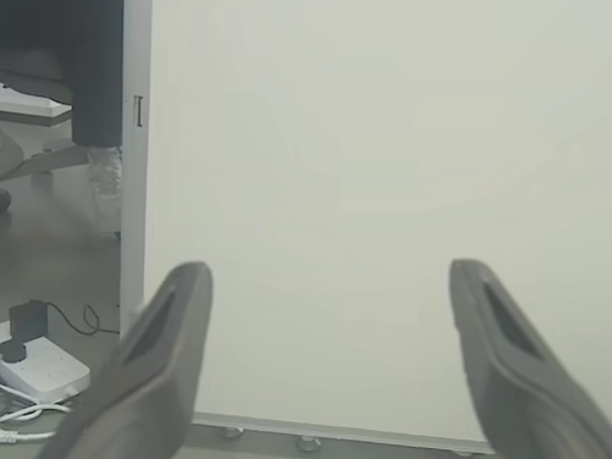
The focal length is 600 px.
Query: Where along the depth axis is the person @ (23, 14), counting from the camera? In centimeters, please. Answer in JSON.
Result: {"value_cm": 135.2}
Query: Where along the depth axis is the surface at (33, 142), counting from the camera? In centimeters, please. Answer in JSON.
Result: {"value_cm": 181.0}
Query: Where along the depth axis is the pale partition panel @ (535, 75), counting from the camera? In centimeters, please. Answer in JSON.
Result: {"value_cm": 65.7}
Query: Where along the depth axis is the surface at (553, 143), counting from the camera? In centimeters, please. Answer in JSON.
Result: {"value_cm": 68.4}
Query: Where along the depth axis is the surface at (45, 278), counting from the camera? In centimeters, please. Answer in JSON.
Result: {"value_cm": 136.1}
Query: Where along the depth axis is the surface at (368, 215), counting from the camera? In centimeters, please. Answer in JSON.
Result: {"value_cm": 72.7}
